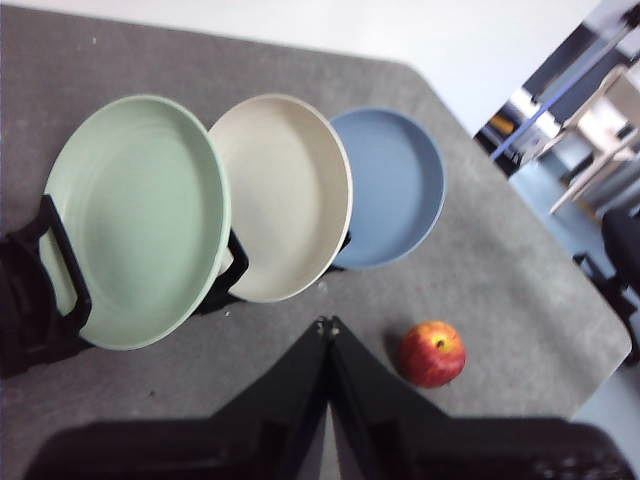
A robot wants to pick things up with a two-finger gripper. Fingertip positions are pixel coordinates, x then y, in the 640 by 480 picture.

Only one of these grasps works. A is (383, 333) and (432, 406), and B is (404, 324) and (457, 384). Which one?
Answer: B

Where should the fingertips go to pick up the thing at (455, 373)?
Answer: [[408, 320], [453, 391]]

